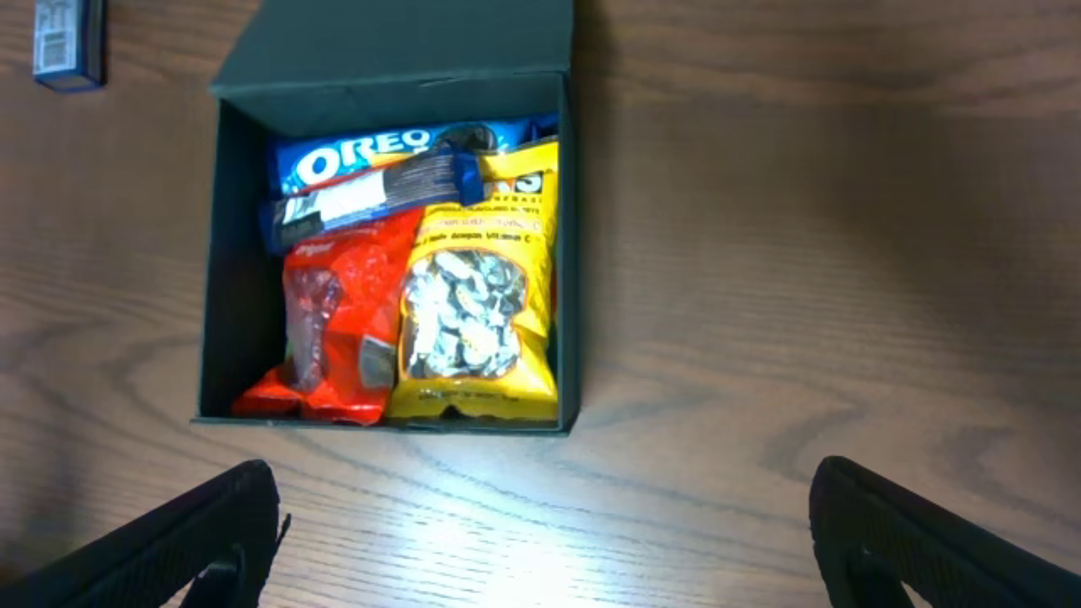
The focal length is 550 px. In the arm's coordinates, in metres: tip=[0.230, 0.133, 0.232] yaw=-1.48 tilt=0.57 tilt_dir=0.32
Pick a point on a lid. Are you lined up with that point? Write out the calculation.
Lid: at (313, 41)
Going straight down, the gripper lands at: (595, 408)
Error right in the image ≈ -0.150 m
Error up in the image ≈ 0.204 m
Image right, in the arm's axes = (cos(yaw), sin(yaw)) = (cos(-1.48), sin(-1.48)) = (0.091, -0.996)
Image up, in the arm's axes = (-sin(yaw), cos(yaw)) = (0.996, 0.091)
Move = error right * image right + error up * image up = -0.150 * (0.091, -0.996) + 0.204 * (0.996, 0.091) = (0.190, 0.168) m
New position = tip + move = (0.230, 0.133) + (0.190, 0.168) = (0.420, 0.301) m
Distance to move = sqrt(0.190^2 + 0.168^2) = 0.254 m
Lined up (within 0.02 m)? 0.254 >= 0.02, so no
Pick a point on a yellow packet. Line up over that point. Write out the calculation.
Yellow packet: at (475, 370)
Going straight down, the gripper lands at: (595, 408)
Error right in the image ≈ -0.062 m
Error up in the image ≈ 0.023 m
Image right, in the arm's axes = (cos(yaw), sin(yaw)) = (cos(-1.48), sin(-1.48)) = (0.091, -0.996)
Image up, in the arm's axes = (-sin(yaw), cos(yaw)) = (0.996, 0.091)
Move = error right * image right + error up * image up = -0.062 * (0.091, -0.996) + 0.023 * (0.996, 0.091) = (0.017, 0.064) m
New position = tip + move = (0.230, 0.133) + (0.017, 0.064) = (0.247, 0.197) m
Distance to move = sqrt(0.017^2 + 0.064^2) = 0.066 m
Lined up before the move (within 0.02 m)? 0.066 >= 0.02, so no
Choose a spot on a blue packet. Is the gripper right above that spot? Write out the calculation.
Blue packet: at (313, 161)
Going straight down, the gripper lands at: (595, 408)
Error right in the image ≈ -0.166 m
Error up in the image ≈ 0.148 m
Image right, in the arm's axes = (cos(yaw), sin(yaw)) = (cos(-1.48), sin(-1.48)) = (0.091, -0.996)
Image up, in the arm's axes = (-sin(yaw), cos(yaw)) = (0.996, 0.091)
Move = error right * image right + error up * image up = -0.166 * (0.091, -0.996) + 0.148 * (0.996, 0.091) = (0.132, 0.179) m
New position = tip + move = (0.230, 0.133) + (0.132, 0.179) = (0.362, 0.312) m
Distance to move = sqrt(0.132^2 + 0.179^2) = 0.222 m
Lined up (within 0.02 m)? 0.222 >= 0.02, so no
